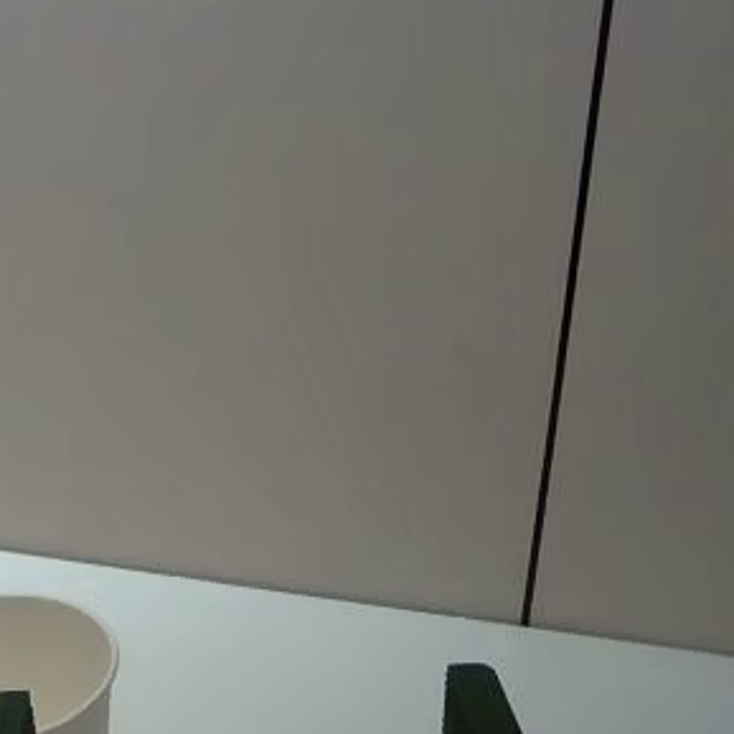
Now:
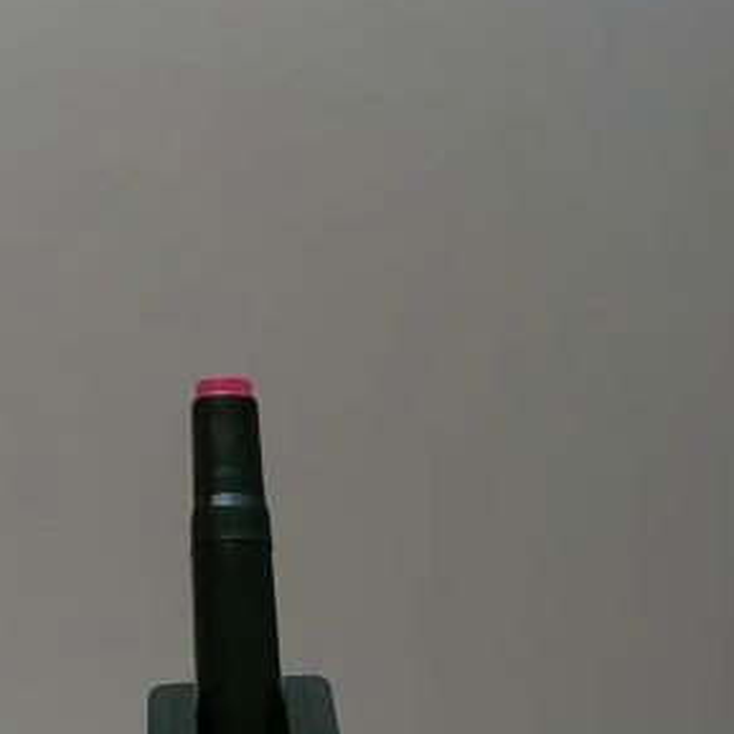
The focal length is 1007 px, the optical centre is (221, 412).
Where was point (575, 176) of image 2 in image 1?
out of view
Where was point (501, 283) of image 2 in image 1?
[139, 15]
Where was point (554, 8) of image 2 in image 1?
out of view
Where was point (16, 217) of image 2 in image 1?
out of view
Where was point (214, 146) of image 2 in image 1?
out of view
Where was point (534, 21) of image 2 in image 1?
out of view
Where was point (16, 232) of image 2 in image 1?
out of view
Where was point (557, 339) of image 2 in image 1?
[184, 51]
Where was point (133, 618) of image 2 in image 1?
out of view
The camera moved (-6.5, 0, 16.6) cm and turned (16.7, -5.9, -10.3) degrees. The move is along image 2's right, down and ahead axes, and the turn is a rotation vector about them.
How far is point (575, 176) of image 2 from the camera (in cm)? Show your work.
In image 1: out of view, so can't triangulate
Depth by eye ≈ 34.1 cm
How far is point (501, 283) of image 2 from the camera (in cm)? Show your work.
In image 1: (139, 15)
Lens distortion: small
With the camera's turn undone = (139, 15) rotated by (-16.7, 5.9, 10.3) degrees = (287, 327)
Shift in x = 287 − 501 = -214 px
Pixels from centre = 287 − 221 = 66 px
Depth = (focal length × move right − pixels from centre × move ahead) ÷ shift = (1007 × (-6.5) − 66 × 16.6) ÷ (-214) = (-6545.5 − 1095.6) ÷ (-214) = -7641.1 ÷ (-214) = 35.7 cm
